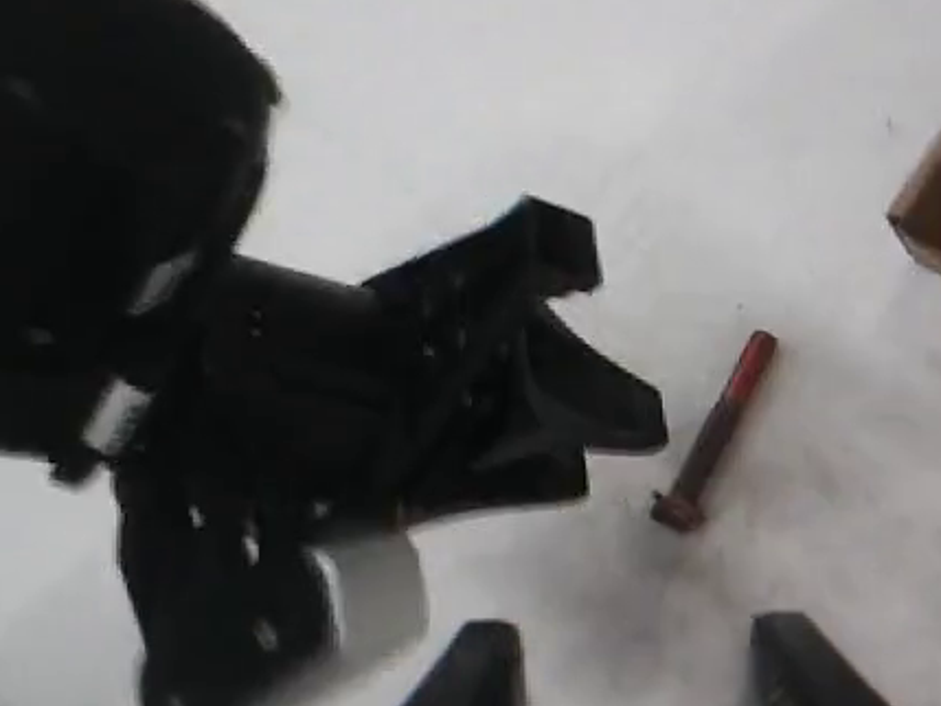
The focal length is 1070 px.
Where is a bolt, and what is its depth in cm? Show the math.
Location: (716, 433)
Edges: (671, 527), (755, 331)
Span in the image = √((755 − 671)² + (527 − 331)²) = 213 px
Physical span ≈ 7.2 cm
Distance from the camera = focal length × physical span / span in the image = 1070 × 7.2 / 213 = 36.2 cm
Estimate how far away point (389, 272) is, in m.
0.28
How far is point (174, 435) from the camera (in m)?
0.23
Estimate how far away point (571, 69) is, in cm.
42.9
